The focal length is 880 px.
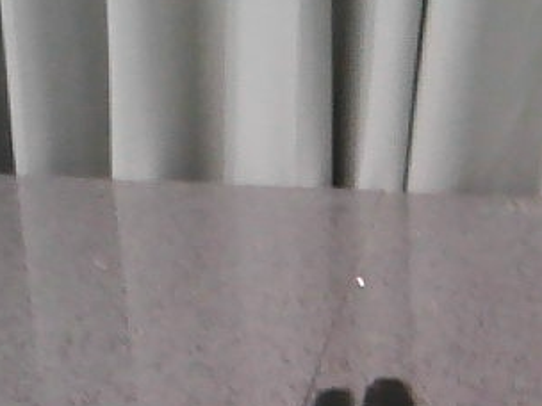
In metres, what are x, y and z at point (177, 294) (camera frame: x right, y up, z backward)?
(-0.052, -0.052, -0.499)

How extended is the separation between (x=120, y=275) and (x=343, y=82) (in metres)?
0.271

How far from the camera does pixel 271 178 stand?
2.384 ft

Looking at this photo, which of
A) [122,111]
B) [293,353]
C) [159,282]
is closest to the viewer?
[293,353]

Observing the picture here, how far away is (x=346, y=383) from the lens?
15.59 inches

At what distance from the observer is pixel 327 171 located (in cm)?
72.1

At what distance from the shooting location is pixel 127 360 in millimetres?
424

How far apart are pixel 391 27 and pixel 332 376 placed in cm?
34.9

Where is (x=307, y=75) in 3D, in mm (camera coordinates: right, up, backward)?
(29, 100, -691)

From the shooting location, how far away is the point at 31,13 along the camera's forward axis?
738mm

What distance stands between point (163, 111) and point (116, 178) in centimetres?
6.8

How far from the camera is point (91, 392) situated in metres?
0.396

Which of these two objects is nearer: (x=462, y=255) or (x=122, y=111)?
(x=462, y=255)

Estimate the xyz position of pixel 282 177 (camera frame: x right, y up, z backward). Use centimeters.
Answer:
(1.0, 2.1, -72.2)

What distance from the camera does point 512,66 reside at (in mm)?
686

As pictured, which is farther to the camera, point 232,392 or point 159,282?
point 159,282

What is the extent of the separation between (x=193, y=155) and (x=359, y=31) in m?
0.178

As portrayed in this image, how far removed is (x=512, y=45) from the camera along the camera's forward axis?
2.228ft

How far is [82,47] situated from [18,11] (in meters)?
0.057

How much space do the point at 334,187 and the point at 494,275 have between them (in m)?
0.235

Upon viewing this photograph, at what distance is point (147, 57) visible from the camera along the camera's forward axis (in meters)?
0.716

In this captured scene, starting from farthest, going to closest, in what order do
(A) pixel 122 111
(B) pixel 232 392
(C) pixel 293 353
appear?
(A) pixel 122 111, (C) pixel 293 353, (B) pixel 232 392

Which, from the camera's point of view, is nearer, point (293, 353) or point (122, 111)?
point (293, 353)
